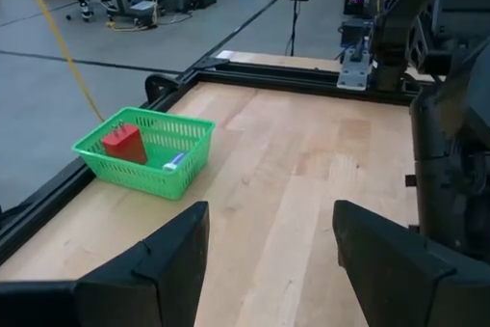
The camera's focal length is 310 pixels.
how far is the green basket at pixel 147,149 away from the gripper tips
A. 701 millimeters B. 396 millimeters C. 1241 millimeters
B. 396 millimeters

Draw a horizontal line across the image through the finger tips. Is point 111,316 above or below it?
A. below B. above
A. below

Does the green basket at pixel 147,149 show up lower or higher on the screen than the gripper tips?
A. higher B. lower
A. higher

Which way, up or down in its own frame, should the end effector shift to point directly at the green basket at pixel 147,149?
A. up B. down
B. down

